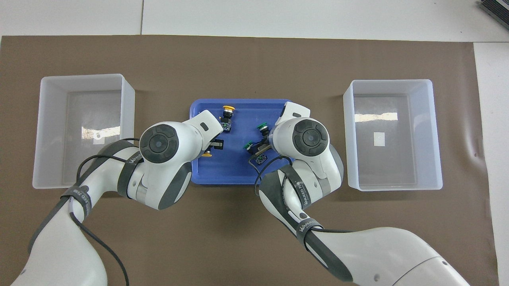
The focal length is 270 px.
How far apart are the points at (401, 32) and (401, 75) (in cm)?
15.3
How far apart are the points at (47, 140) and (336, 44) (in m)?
0.959
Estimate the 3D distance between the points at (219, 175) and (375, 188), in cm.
49.1
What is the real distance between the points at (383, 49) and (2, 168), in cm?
129.8
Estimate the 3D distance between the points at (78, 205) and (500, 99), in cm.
122.3
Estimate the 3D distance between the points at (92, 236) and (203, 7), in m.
0.824
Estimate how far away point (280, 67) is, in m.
0.923
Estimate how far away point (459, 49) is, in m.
0.930
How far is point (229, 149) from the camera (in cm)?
87.7
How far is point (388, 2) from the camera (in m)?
0.963
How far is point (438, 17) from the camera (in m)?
0.949
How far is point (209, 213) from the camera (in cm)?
85.0
